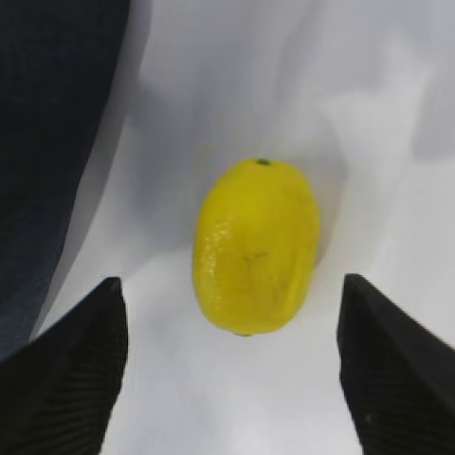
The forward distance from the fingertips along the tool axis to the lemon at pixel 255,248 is 49 mm.
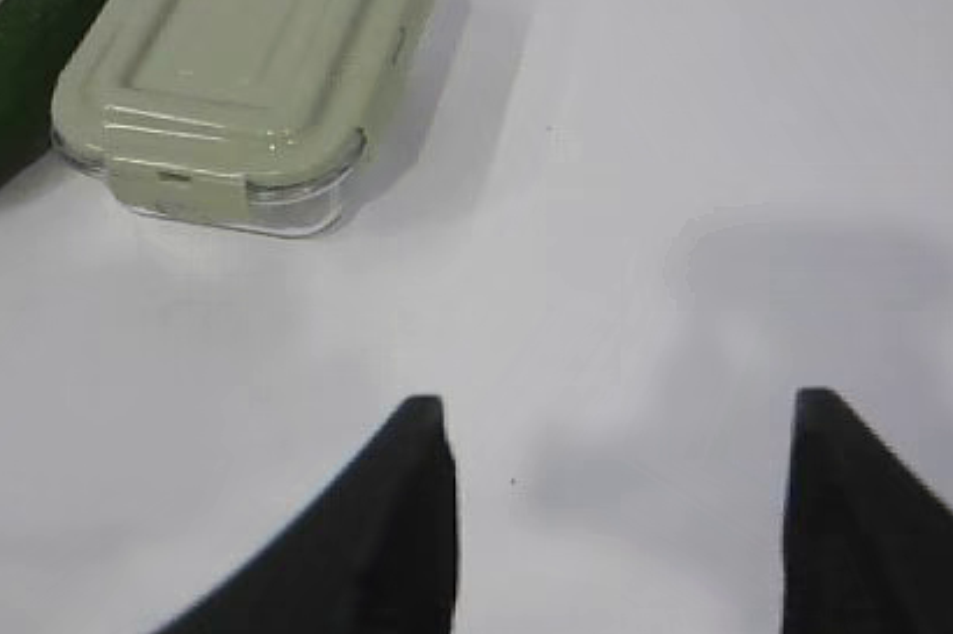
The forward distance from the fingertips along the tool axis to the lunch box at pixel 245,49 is 282 mm.
